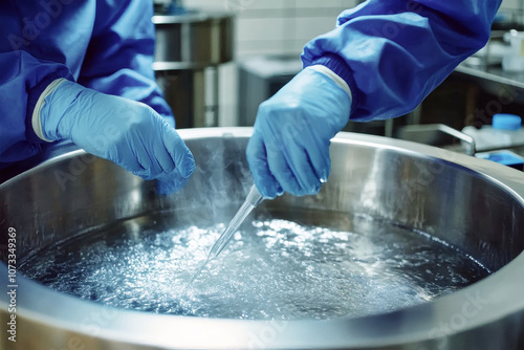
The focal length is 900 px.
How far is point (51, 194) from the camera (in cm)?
106.2
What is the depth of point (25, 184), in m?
1.01
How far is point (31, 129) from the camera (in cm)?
103.7
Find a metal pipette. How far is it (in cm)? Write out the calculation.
Position in the image: (232, 227)
Edge pixels: (186, 288), (258, 191)
Apparent size = √((258 − 186)² + (288 − 191)²) = 121 px
Actual size ≈ 13.0 cm
Distance from the camera = focal length × actual size / apparent size = 900 × 13.0 / 121 = 96.7 cm
